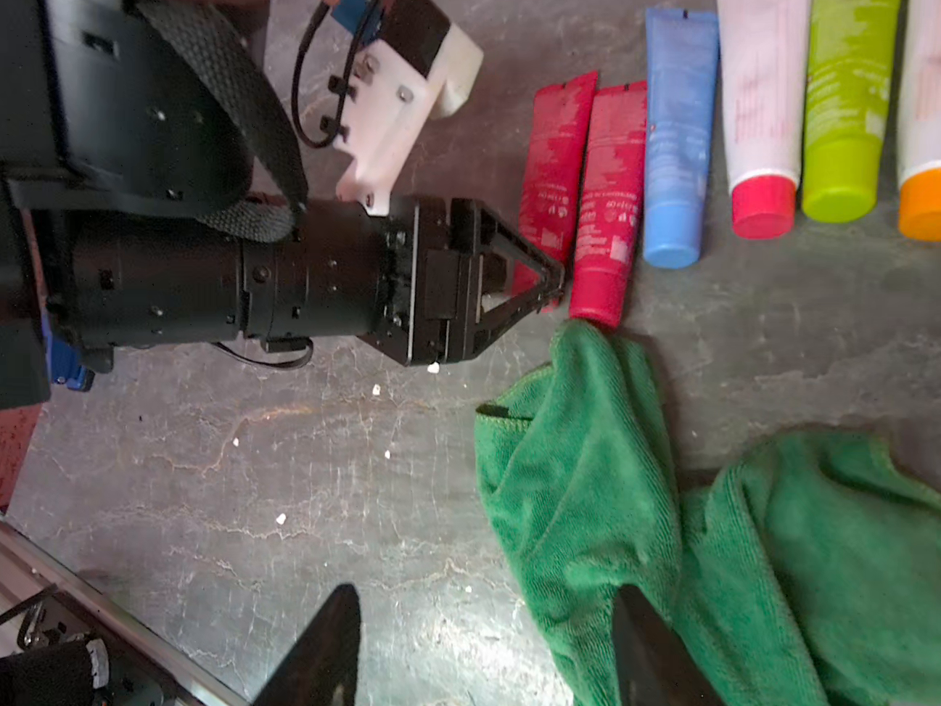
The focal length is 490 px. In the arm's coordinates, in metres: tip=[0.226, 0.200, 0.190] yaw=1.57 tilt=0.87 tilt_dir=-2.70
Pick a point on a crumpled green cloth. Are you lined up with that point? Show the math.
Crumpled green cloth: at (777, 575)
Where the gripper would land, going straight down: (639, 552)
Error right in the image ≈ 0.054 m
Error up in the image ≈ -0.006 m
Image right, in the arm's axes = (cos(yaw), sin(yaw)) = (cos(1.57), sin(1.57)) = (0.001, 1.000)
Image up, in the arm's axes = (-sin(yaw), cos(yaw)) = (-1.000, 0.001)
Move = error right × image right + error up × image up = 0.054 × (0.001, 1.000) + (-0.006) × (-1.000, 0.001) = (0.006, 0.054) m
Goal = tip + move = (0.226, 0.200) + (0.006, 0.054) = (0.232, 0.254) m
Distance to move = √(0.006² + 0.054²) = 0.054 m
Lined up (within 0.02 m)? 0.054 ≥ 0.02, so no
